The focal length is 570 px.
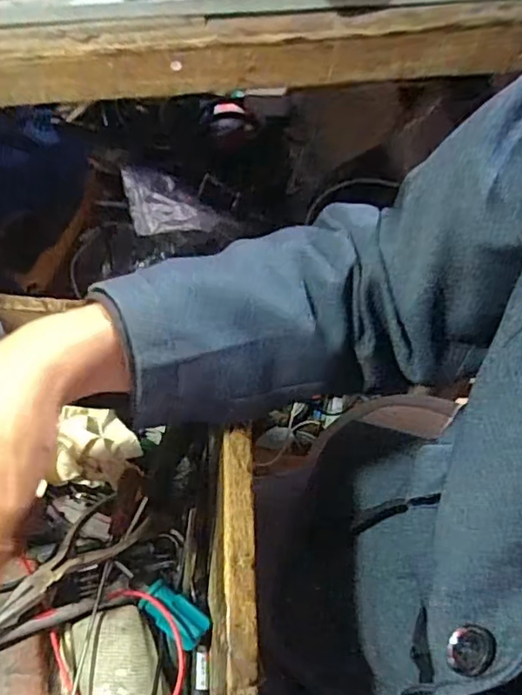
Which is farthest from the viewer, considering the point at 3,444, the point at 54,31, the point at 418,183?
the point at 54,31

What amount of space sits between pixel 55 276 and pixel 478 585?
0.618m

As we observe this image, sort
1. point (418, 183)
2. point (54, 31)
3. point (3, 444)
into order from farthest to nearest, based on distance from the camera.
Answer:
point (54, 31) → point (418, 183) → point (3, 444)

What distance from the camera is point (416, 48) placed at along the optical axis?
42.2cm

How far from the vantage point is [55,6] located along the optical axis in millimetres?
393

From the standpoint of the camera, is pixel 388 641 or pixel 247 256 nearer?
pixel 247 256

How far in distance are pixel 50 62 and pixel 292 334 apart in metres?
0.229

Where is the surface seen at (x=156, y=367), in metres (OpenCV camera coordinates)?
(-0.059, 0.017, 0.310)

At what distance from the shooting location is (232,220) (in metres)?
0.755

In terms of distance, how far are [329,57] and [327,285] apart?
5.81 inches

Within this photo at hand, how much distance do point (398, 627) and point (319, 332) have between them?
0.235 m

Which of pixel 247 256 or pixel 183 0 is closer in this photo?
pixel 247 256

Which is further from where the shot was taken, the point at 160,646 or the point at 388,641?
the point at 388,641

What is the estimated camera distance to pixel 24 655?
0.333 meters

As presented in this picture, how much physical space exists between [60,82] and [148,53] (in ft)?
0.194

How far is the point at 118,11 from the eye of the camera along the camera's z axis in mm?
399

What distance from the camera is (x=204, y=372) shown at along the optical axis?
1.084 ft

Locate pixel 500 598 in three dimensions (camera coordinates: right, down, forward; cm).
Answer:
(9.5, 10.5, 22.8)

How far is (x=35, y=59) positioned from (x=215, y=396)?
0.788ft

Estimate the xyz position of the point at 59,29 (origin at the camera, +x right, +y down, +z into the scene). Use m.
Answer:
(-0.129, -0.184, 0.393)

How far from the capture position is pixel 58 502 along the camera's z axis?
1.389ft

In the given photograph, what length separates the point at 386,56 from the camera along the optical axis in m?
0.423

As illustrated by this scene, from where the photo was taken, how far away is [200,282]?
1.090 feet
